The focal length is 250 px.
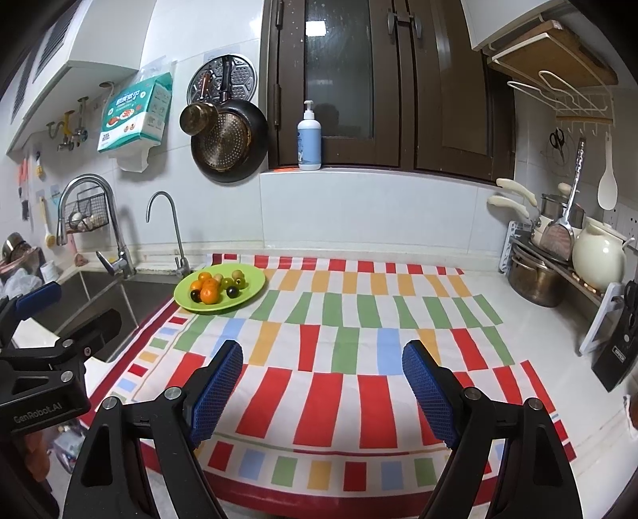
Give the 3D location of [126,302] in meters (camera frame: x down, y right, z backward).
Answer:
(0.074, -0.538, -0.513)

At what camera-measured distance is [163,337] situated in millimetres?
377

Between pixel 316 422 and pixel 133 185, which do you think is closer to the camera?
pixel 316 422

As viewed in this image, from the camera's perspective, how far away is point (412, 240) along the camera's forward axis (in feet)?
2.075

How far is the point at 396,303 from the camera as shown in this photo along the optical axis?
496 mm

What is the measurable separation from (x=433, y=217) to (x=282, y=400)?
0.563 meters

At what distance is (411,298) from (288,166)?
1.556ft

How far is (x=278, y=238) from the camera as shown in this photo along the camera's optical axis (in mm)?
662

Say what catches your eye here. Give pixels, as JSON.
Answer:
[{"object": "rack", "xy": [558, 256]}, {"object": "cream jug", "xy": [596, 256]}]

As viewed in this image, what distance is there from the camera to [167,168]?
0.580m

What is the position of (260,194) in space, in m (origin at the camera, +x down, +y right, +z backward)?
(-0.212, -0.164, -0.609)

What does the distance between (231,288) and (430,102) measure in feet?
2.315

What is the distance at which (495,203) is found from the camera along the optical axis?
20.62 inches

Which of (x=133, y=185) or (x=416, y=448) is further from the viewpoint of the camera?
(x=133, y=185)

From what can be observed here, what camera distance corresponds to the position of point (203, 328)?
413mm

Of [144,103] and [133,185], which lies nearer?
[144,103]

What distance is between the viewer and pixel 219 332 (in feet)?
1.331

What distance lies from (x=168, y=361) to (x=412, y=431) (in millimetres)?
376
